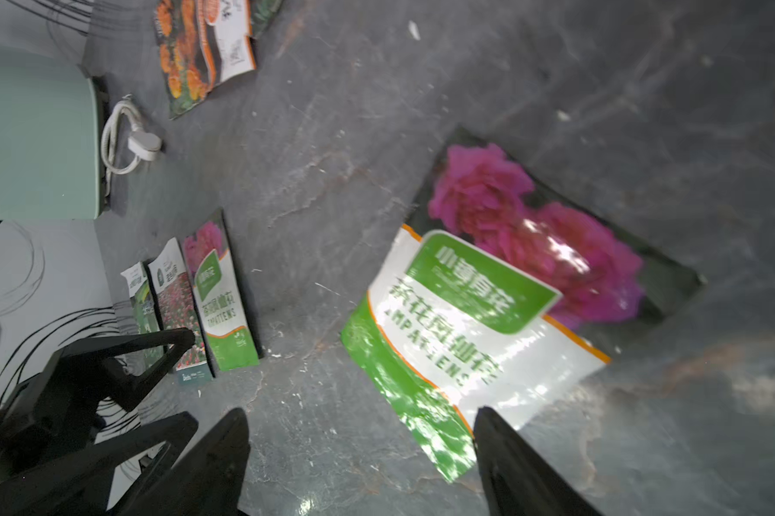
- Determine if the end effector, advanced 20mm along its pointing direction, would still be short of the packet at (473, 311). (yes/no)
- yes
- Alignment to the packet at (473, 311), two components please: lateral and vertical. Answer in millimeters.
- To line the gripper up with the packet at (473, 311), it should move 54mm to the right and 0mm up.
